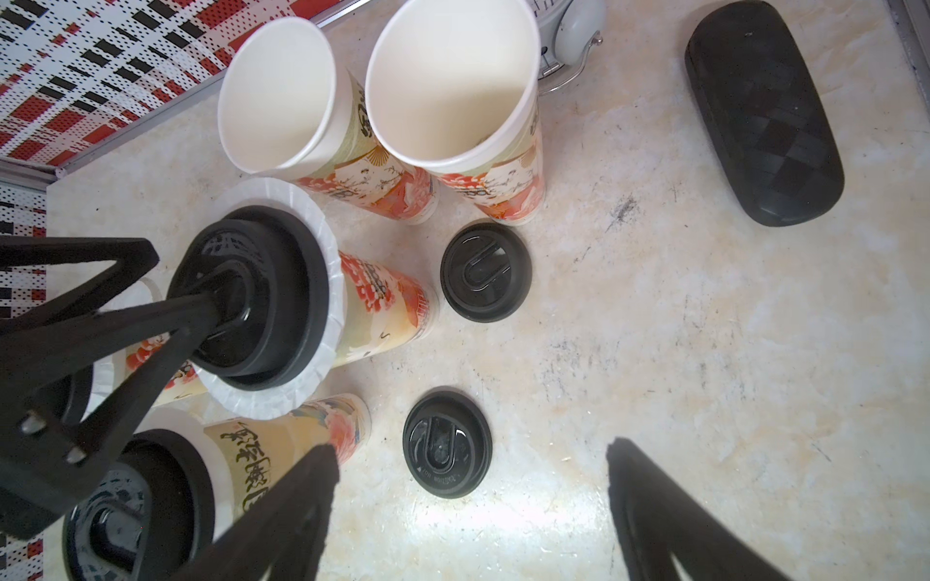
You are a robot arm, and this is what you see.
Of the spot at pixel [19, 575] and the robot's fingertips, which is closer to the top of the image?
The robot's fingertips are nearer the top of the image than the spot at pixel [19, 575].
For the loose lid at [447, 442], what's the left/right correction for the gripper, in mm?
My estimate is 21 mm to the left.
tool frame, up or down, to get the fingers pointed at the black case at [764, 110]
The gripper should go up.
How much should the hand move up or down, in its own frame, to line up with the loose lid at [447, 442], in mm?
It's 166 mm down in the gripper's frame.
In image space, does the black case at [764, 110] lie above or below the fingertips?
The black case at [764, 110] appears above the fingertips in the photo.
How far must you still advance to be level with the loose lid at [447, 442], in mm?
I'd say 145 mm.
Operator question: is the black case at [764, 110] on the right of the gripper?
yep
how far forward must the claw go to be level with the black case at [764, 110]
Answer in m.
0.192 m or so.
